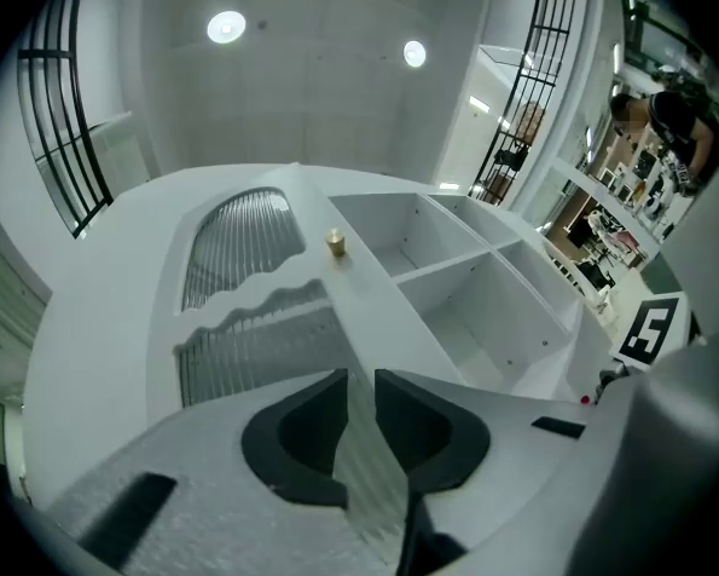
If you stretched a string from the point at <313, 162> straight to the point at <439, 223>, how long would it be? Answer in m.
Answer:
About 4.23 meters
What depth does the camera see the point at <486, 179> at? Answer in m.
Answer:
About 3.39 meters
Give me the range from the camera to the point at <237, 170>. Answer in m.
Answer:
About 1.22 meters
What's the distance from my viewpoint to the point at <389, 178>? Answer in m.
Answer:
About 1.45 meters
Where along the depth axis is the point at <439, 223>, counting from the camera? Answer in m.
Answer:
About 0.54 meters
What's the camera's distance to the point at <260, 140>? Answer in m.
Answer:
About 2.73 meters
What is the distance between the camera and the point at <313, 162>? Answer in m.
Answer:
About 3.57 meters
